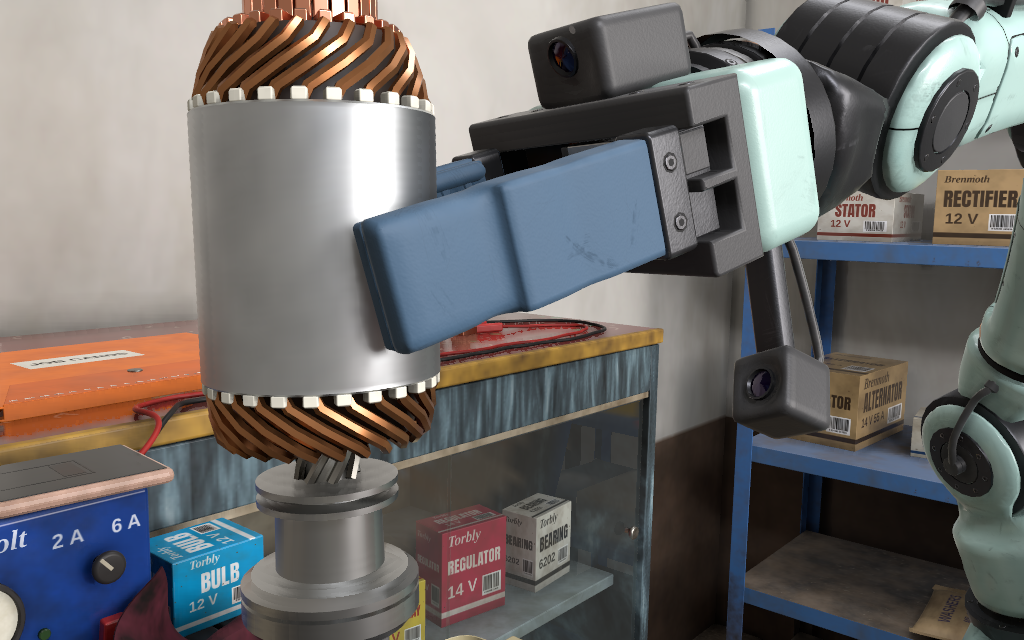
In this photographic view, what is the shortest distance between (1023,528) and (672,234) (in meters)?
0.635

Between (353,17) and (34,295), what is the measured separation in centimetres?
93.3

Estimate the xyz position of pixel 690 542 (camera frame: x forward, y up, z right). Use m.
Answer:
(2.270, -0.589, 0.472)

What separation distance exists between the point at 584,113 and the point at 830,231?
167.2 centimetres

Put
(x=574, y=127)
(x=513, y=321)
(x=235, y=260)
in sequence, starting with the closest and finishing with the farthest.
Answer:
(x=235, y=260) → (x=574, y=127) → (x=513, y=321)

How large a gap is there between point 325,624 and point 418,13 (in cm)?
130.2

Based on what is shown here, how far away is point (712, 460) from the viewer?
232.4cm

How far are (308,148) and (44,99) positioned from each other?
36.99 inches

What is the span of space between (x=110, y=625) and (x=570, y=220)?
40.3cm

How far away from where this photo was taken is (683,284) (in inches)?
83.00

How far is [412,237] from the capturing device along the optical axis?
0.173 meters

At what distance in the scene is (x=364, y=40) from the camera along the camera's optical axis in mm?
180

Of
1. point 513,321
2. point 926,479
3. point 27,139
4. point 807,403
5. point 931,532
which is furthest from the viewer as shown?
point 931,532

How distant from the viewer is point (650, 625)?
84.43 inches

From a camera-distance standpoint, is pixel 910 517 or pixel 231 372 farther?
pixel 910 517

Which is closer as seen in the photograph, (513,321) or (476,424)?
(476,424)

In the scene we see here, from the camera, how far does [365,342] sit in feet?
0.596

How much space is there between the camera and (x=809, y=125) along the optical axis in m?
0.261

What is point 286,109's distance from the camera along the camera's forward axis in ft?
0.566

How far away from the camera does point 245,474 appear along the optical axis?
2.146ft

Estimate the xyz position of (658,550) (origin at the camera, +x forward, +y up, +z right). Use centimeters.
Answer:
(213.9, -57.5, 36.5)

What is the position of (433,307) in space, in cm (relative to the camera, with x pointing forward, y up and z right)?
(17.7, 0.3, -1.6)
